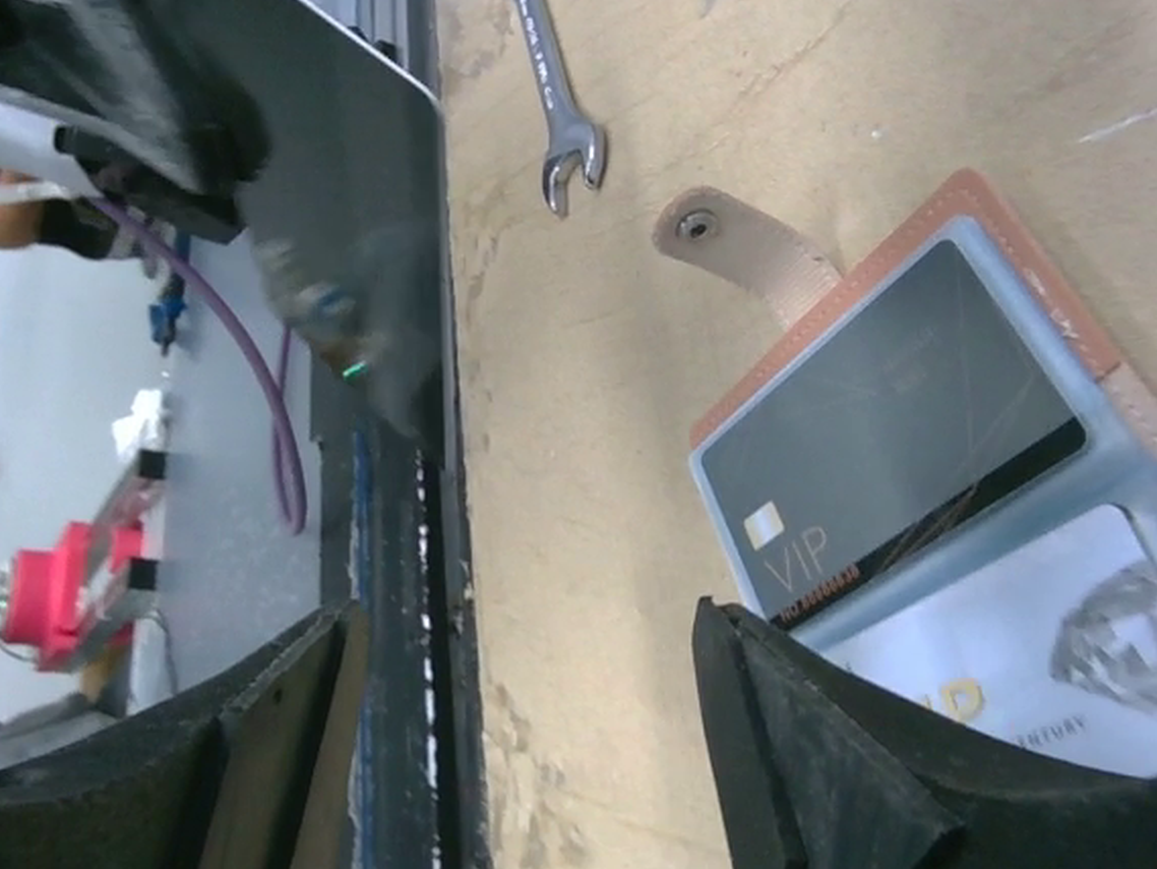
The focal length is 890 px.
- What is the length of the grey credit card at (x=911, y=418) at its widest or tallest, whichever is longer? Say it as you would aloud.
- Three inches
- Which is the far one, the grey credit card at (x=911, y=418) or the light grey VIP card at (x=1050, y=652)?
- The grey credit card
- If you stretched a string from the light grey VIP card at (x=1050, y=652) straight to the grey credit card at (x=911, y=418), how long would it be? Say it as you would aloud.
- Two inches
